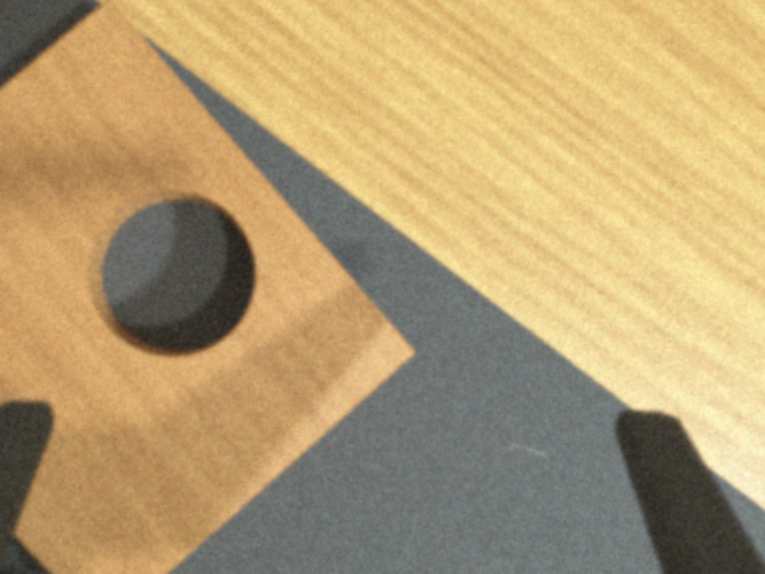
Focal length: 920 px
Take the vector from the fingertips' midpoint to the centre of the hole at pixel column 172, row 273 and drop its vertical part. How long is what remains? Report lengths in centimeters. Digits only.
3

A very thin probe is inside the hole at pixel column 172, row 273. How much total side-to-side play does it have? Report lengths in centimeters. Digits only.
3

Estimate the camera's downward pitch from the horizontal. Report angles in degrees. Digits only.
81

